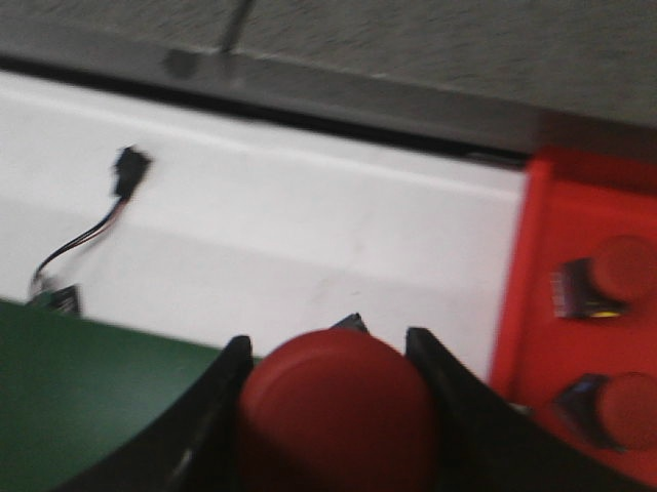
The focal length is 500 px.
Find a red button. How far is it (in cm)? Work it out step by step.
Position in the image: (626, 405)
Edge pixels: (626, 373), (626, 448)
Size in the image = 448 - 373 = 75 px
Actual size ≈ 3.7 cm
Depth = focal length × actual size / size in the image = 500 × 3.7 / 75 = 24.7 cm
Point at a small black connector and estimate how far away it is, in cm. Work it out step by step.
Position in the image: (133, 163)
Edge pixels: (117, 195), (138, 152)
Size in the image = √((138 - 117)² + (195 - 152)²) = 48 px
Actual size ≈ 3.7 cm
Depth = focal length × actual size / size in the image = 500 × 3.7 / 48 = 38.5 cm
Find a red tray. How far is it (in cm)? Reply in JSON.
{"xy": [585, 199], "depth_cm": 36.6}
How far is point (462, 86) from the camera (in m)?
0.299
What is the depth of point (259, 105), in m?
0.401
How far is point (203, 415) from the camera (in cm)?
7.9
